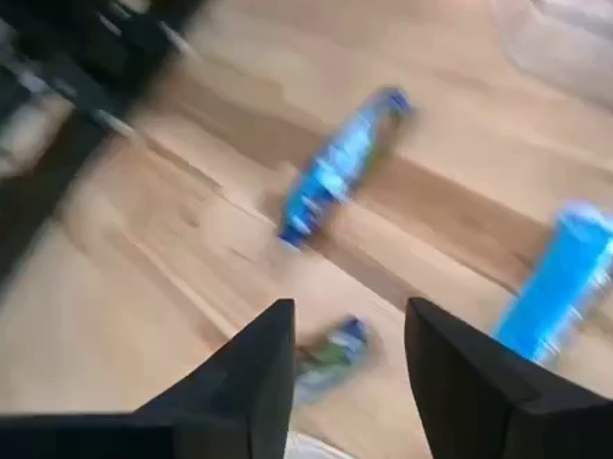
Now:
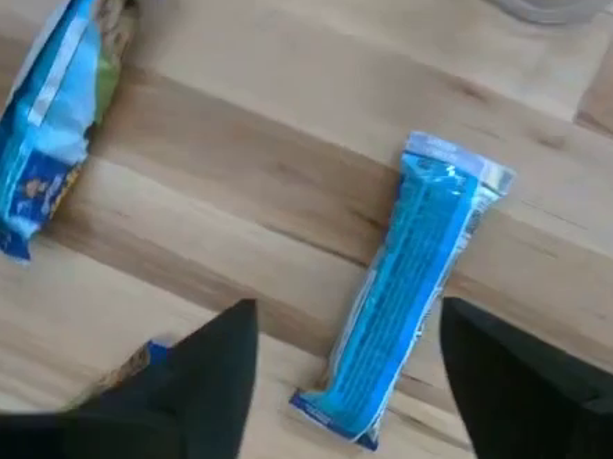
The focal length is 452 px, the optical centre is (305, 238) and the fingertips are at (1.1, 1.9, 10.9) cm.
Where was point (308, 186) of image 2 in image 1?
[482, 232]
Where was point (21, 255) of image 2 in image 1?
[295, 245]
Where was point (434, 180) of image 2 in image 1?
[581, 232]
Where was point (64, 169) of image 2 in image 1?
[332, 202]
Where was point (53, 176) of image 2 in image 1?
[325, 204]
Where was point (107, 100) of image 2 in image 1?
[367, 166]
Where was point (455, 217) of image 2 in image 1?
[596, 259]
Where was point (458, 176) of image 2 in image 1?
[603, 232]
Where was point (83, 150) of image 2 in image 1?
[345, 193]
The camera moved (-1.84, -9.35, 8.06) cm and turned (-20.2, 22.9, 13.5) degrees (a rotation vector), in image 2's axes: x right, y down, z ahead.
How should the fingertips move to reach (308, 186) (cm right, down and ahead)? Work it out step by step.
Match in image 1: (482, 232)
Lens distortion: small
Corrected for the turn = (482, 232) rotated by (20.2, -22.9, -13.5) degrees = (273, 49)
Parallax in y = 49 - 186 = -137 px
Pixels from centre = 49 - 238 = -189 px
Depth = (focal length * move down - pixels from centre * move ahead) / parallax = (452 * (-9.35) - (-189) * 8.06) / (-137) = (-4226.2 - (-1523.34)) / (-137) = -2702.86 / (-137) = 19.7 cm
Right of the camera = (x - centre x) * depth / focal length = (308 - 305) * 19.7 / 452 = 0.1 cm
Down from the camera = (y - centre y) * depth / focal length = (186 - 238) * 19.7 / 452 = -2.3 cm
From the fingertips = (right, down, depth) - fingertips = (0.1, -2.3, 19.7) - (1.1, 1.9, 10.9) = (-1.0, -4.2, 8.8) cm
Between the fingers? no
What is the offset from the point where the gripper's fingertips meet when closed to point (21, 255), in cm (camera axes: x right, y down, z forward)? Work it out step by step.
Match in image 1: (295, 245)
Lens distortion: small
Corrected for the turn = (295, 245) rotated by (20.2, -22.9, -13.5) degrees = (76, 98)
Parallax in y = 98 - 255 = -157 px
Pixels from centre = 98 - 238 = -140 px
Depth = (focal length * move down - pixels from centre * move ahead) / parallax = (452 * (-9.35) - (-140) * 8.06) / (-157) = (-4226.2 - (-1128.4)) / (-157) = -3097.8 / (-157) = 19.7 cm
Right of the camera = (x - centre x) * depth / focal length = (21 - 305) * 19.7 / 452 = -12.4 cm
Down from the camera = (y - centre y) * depth / focal length = (255 - 238) * 19.7 / 452 = 0.7 cm
From the fingertips = (right, down, depth) - fingertips = (-12.4, 0.7, 19.7) - (1.1, 1.9, 10.9) = (-13.5, -1.2, 8.8) cm
Between the fingers? no
